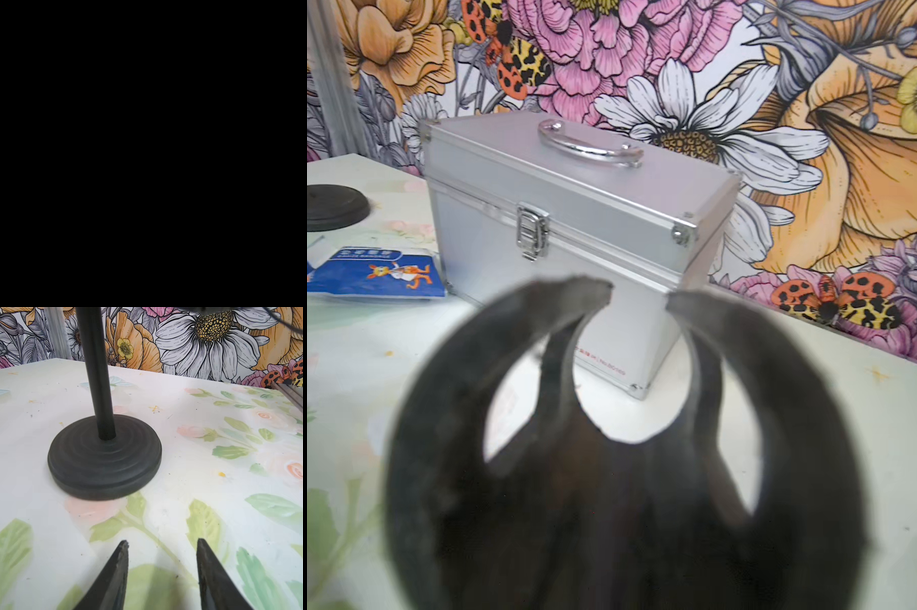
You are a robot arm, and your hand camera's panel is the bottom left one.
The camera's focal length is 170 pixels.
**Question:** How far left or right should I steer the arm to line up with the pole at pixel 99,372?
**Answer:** left 6 centimetres

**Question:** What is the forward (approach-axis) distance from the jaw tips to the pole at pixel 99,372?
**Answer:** approx. 10 centimetres

